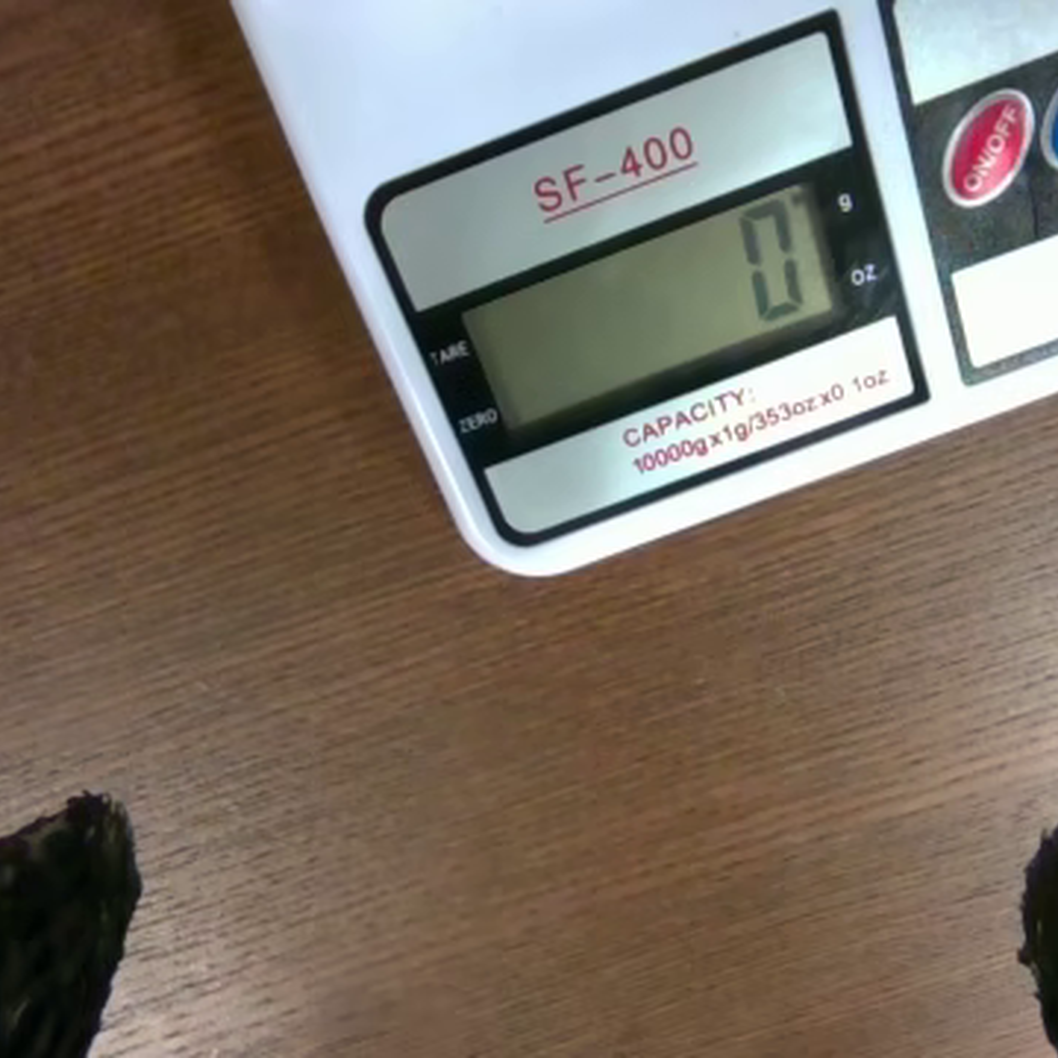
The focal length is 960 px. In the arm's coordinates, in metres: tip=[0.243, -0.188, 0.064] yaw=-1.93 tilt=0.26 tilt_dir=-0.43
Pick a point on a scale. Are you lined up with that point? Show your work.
Scale: pixel (750, 233)
Spot straight below the gripper: (585, 638)
Error right in the image ≈ 0.023 m
Error up in the image ≈ 0.067 m
Image right, in the arm's axes = (cos(yaw), sin(yaw)) = (cos(-1.93), sin(-1.93)) = (-0.352, -0.936)
Image up, in the arm's axes = (-sin(yaw), cos(yaw)) = (0.936, -0.352)
Move = error right · image right + error up · image up = 0.023 · (-0.352, -0.936) + 0.067 · (0.936, -0.352) = (0.055, -0.045) m
Goal = tip + move = (0.243, -0.188) + (0.055, -0.045) = (0.298, -0.233) m
Distance to move = √(0.055² + (-0.045)²) = 0.071 m
Lined up (within 0.02 m)? 0.071 ≥ 0.02, so no
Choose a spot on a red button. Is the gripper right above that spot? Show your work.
Red button: pixel (991, 136)
Spot straight below the gripper: (585, 638)
Error right in the image ≈ 0.056 m
Error up in the image ≈ 0.081 m
Image right, in the arm's axes = (cos(yaw), sin(yaw)) = (cos(-1.93), sin(-1.93)) = (-0.352, -0.936)
Image up, in the arm's axes = (-sin(yaw), cos(yaw)) = (0.936, -0.352)
Move = error right · image right + error up · image up = 0.056 · (-0.352, -0.936) + 0.081 · (0.936, -0.352) = (0.056, -0.081) m
Goal = tip + move = (0.243, -0.188) + (0.056, -0.081) = (0.299, -0.269) m
Distance to move = √(0.056² + (-0.081)²) = 0.098 m
Lined up (within 0.02 m)? 0.098 ≥ 0.02, so no
